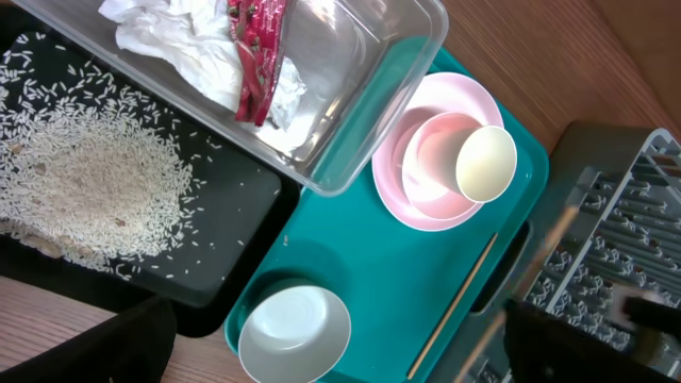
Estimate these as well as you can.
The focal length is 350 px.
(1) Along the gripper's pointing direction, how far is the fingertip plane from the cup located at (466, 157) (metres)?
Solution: around 0.24 metres
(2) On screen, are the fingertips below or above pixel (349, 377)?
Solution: above
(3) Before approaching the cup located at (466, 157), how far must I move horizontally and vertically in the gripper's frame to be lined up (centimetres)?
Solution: right: 12 centimetres, down: 4 centimetres
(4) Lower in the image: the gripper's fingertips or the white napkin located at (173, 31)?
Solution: the gripper's fingertips
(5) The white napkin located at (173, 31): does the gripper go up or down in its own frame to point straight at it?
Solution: up
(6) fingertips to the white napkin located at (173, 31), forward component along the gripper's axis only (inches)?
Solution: around 9 inches
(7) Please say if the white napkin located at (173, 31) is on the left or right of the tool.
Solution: left
